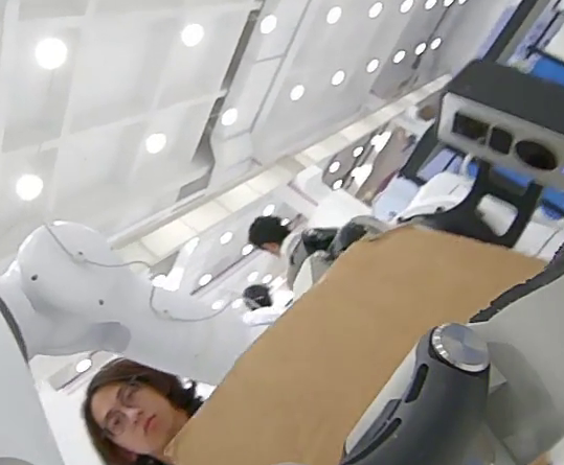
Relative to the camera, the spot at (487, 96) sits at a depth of 9 in.
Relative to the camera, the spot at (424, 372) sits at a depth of 3 in.
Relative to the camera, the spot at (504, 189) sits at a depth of 11 in.
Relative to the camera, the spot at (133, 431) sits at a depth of 39 in.
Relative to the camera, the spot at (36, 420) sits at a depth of 14 in.
